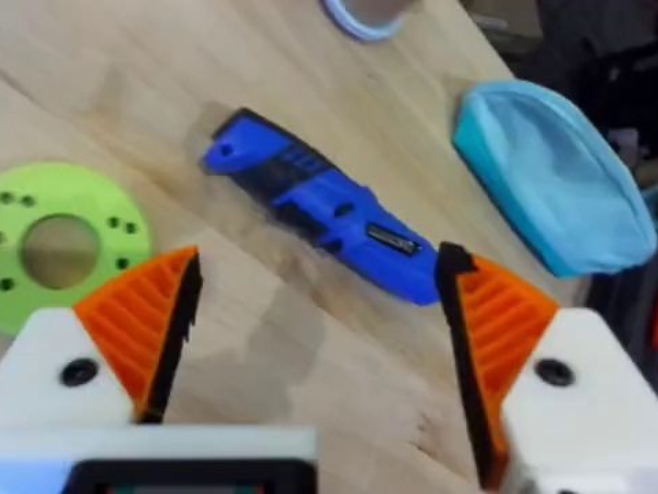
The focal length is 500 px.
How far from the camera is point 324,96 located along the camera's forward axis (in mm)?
362

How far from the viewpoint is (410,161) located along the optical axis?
1.347 feet

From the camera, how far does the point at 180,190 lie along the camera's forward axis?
29.4 cm

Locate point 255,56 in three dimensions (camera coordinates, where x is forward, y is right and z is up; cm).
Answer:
(33.0, -4.9, 12.6)

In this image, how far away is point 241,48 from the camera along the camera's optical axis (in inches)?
12.73

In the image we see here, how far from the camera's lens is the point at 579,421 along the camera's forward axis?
0.421ft

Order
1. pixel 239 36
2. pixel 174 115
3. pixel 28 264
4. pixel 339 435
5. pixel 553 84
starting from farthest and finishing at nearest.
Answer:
pixel 553 84, pixel 339 435, pixel 239 36, pixel 174 115, pixel 28 264

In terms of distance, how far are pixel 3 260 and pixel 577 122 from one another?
1.289 feet

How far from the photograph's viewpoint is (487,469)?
0.437 ft

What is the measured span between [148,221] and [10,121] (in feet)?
0.276

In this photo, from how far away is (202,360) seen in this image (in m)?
0.297

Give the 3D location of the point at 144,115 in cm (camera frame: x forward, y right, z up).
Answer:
(28.3, -10.6, 7.6)

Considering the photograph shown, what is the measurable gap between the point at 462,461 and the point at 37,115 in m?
0.402

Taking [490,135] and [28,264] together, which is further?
[490,135]

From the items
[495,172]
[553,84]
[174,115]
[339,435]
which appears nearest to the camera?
[174,115]

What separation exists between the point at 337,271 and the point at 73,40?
0.217 meters

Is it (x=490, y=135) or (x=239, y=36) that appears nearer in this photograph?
(x=239, y=36)

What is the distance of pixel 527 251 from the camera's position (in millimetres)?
501

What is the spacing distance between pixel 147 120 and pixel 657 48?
257.0cm

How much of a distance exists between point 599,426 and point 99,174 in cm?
23.8

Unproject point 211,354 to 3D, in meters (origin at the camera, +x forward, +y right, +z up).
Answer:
(0.301, -0.071, -0.065)

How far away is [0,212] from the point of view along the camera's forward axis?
22.5 cm

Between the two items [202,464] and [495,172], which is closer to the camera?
[202,464]
